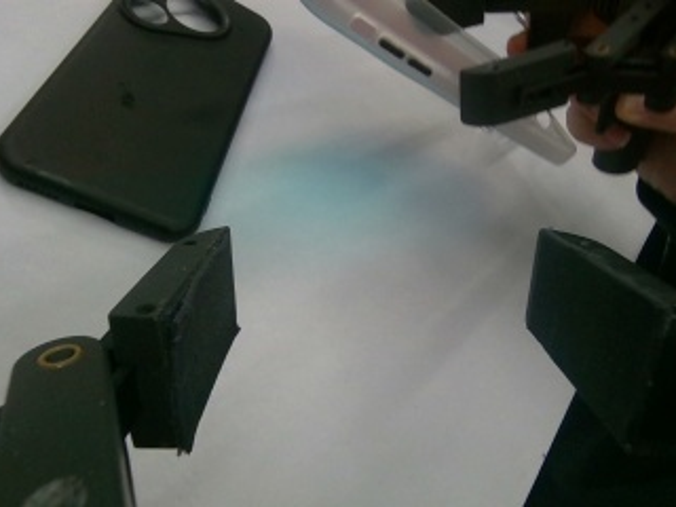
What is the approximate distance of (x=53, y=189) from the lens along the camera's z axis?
0.557ft

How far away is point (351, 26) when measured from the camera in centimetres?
15.0

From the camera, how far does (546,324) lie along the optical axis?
0.101 metres

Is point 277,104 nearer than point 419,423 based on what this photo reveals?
No

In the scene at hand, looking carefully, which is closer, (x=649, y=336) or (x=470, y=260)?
(x=649, y=336)

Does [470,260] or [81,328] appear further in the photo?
[470,260]

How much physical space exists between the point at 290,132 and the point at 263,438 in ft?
0.521

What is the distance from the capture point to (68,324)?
0.158m

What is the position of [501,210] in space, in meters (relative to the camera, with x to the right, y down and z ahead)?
(0.114, -0.030, 0.321)

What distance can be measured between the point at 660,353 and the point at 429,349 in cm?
16.4

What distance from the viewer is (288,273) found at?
211 millimetres

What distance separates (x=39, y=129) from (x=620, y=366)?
0.200 meters

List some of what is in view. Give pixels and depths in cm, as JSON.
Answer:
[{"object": "black case", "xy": [138, 113], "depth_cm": 19.9}, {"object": "iridescent case", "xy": [417, 49], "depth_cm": 16.0}]

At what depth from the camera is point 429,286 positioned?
25.3 centimetres

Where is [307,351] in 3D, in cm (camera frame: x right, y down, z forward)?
(-1.3, 4.2, 19.9)

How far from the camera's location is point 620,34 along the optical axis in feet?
0.535

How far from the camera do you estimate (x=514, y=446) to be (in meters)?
0.232
